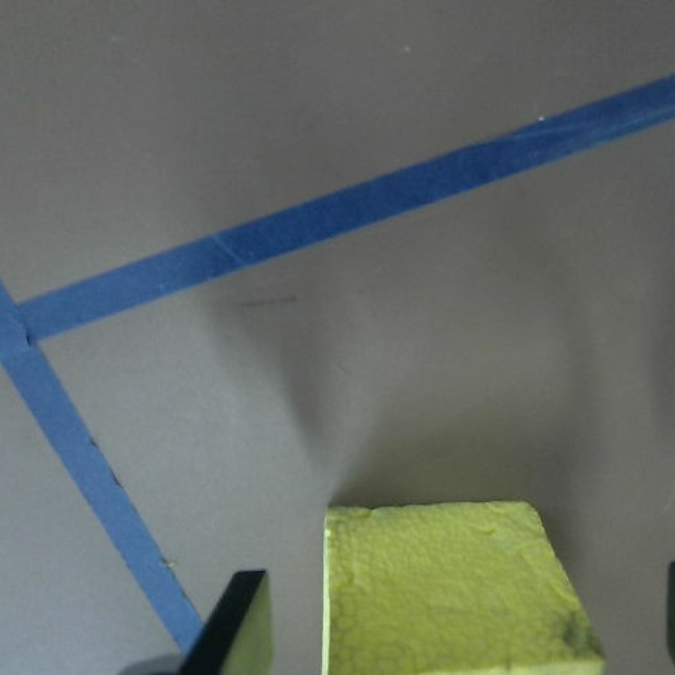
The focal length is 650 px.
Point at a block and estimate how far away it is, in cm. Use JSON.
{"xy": [442, 589], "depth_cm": 15.4}
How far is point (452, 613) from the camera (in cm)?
14.7
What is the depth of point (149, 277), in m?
0.15
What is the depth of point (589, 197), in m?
0.16
